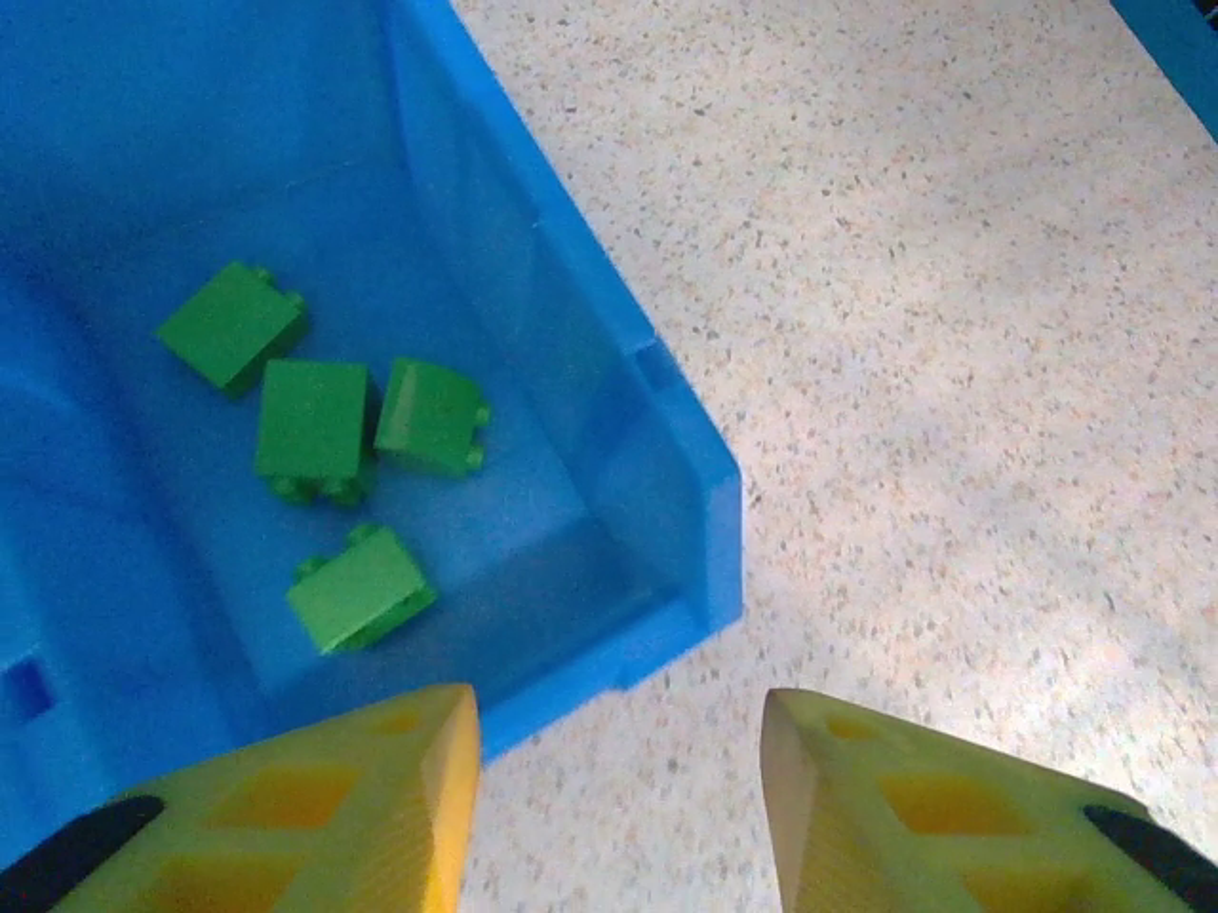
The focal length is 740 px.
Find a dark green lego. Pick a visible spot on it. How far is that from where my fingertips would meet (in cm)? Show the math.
Where the fingertips would meet: at (619, 727), depth: about 9.3 cm
Dark green lego: at (432, 409), depth: about 24.6 cm
Forward = object depth - fingertip depth = 24.6 - 9.3 = 15.3 cm
Right of the fingertips: about -6.0 cm
Down from the fingertips: about -4.9 cm
Total distance = sqrt(forward^2 + right^2 + down^2) = sqrt(15.3^2 + (-6.0)^2 + (-4.9)^2) = 17.1 cm
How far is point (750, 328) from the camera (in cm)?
30.4
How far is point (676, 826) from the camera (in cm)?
25.3
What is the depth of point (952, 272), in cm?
32.6
